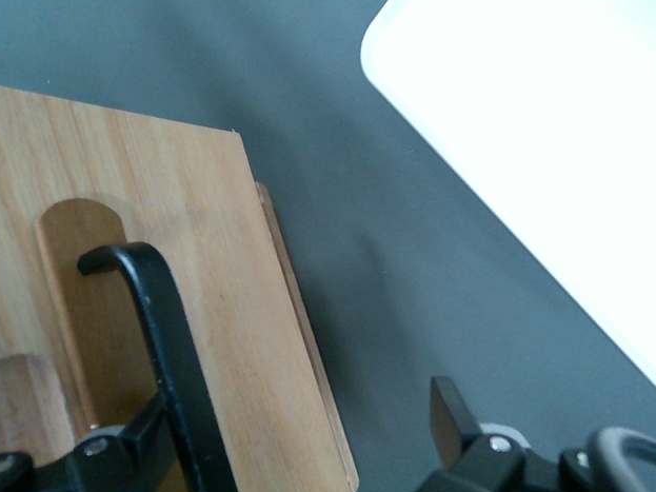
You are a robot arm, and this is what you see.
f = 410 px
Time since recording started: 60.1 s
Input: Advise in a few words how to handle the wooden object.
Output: Grip firmly, avoid scratching the wood.
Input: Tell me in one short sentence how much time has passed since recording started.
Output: 60.1 s have passed since recording started.
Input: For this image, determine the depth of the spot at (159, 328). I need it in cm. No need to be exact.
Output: 12
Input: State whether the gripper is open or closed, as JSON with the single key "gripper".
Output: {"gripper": "open"}
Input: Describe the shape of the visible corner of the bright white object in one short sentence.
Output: The corner is rounded.
